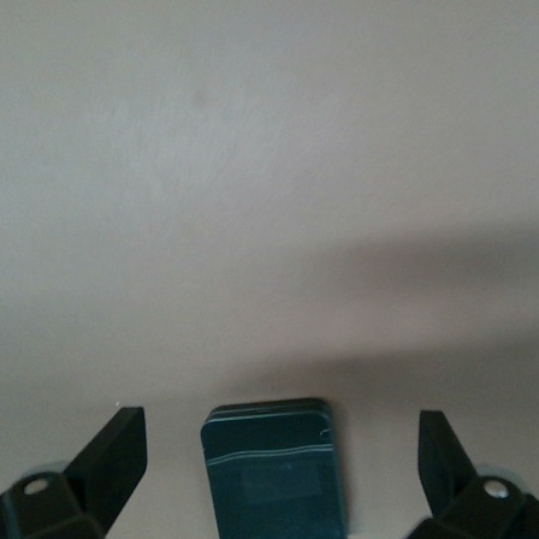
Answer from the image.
Determine, in the wrist camera frame, whether the TCP must shift up or down to point straight at the black phone seen at (x=272, y=460).
In the picture, down.

What's the remaining forward stroke to the black phone seen at (x=272, y=460)? No need to be exact.
Still 8 cm.

Does the black phone seen at (x=272, y=460) lie on the left-hand or right-hand side of the gripper?
Left, I think.

